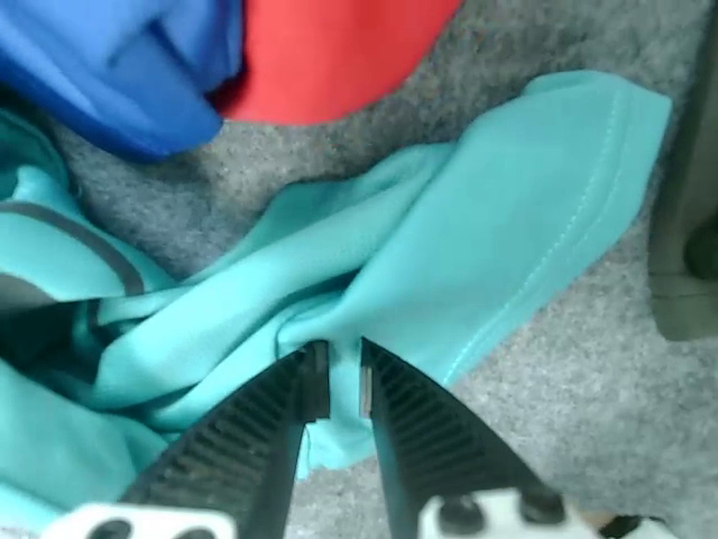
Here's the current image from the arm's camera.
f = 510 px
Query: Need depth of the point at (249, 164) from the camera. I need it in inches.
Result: From the viewpoint of this photo, the point at (249, 164) is 5.4 in away.
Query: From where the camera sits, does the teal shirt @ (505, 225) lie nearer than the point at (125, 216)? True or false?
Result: true
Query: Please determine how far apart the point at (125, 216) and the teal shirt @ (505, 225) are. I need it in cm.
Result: The straight-line distance between the point at (125, 216) and the teal shirt @ (505, 225) is 10.4 cm.
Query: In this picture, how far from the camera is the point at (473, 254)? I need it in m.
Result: The range from the camera to the point at (473, 254) is 0.110 m.
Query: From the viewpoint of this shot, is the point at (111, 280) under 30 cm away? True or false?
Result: true
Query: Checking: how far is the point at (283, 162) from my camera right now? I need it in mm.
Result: The distance from the camera to the point at (283, 162) is 138 mm.
